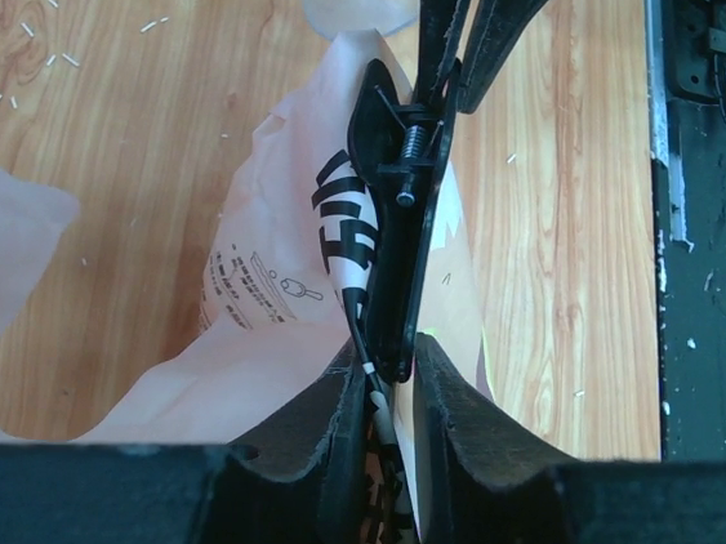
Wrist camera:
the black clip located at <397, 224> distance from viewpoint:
12.6 cm
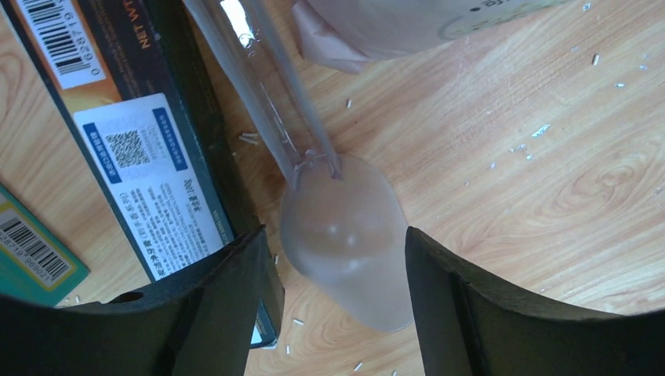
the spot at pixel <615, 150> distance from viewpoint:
16.7 cm
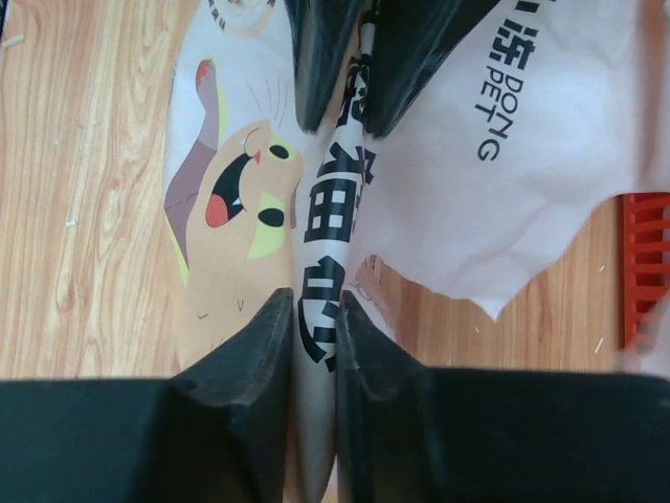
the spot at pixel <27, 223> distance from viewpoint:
24.5 cm
